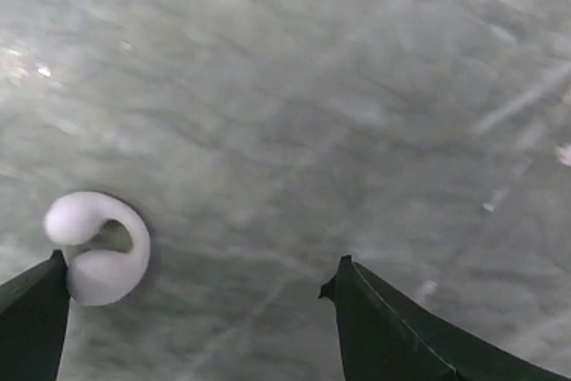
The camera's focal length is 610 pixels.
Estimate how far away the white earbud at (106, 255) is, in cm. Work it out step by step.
Physical span: about 2.8 cm
Edge pixels: (81, 192), (123, 296)
Apparent span = sqrt((123 - 81)^2 + (296 - 192)^2) = 112 px
Distance from the camera = focal length * physical span / apparent span = 610 * 2.8 / 112 = 15.2 cm
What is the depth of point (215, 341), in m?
0.160
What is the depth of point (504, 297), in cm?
14.9
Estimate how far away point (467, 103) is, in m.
0.135
